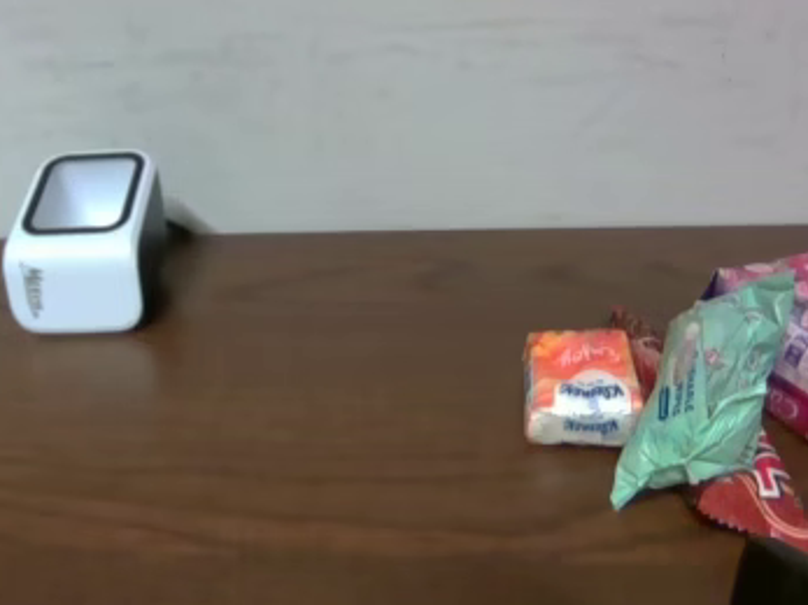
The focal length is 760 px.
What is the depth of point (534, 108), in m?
0.551
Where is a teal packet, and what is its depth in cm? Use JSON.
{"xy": [692, 443], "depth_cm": 31.1}
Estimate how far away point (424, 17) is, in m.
0.527
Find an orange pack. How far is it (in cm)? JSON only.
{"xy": [583, 406], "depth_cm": 36.1}
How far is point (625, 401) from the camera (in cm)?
35.7
